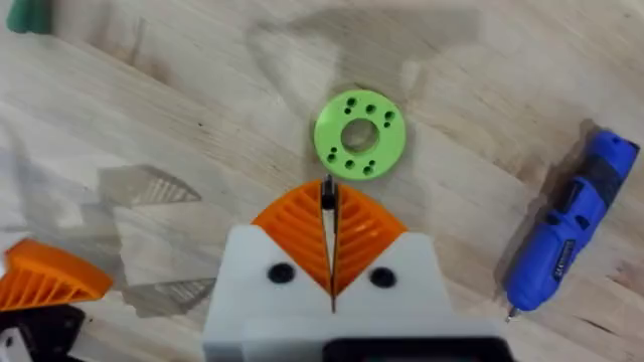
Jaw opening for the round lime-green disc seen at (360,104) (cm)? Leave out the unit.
8.7

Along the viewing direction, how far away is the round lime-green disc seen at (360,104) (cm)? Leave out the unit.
34.4

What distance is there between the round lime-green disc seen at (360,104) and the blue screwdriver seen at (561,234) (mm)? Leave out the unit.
243

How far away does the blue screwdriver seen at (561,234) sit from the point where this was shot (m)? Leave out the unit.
0.371

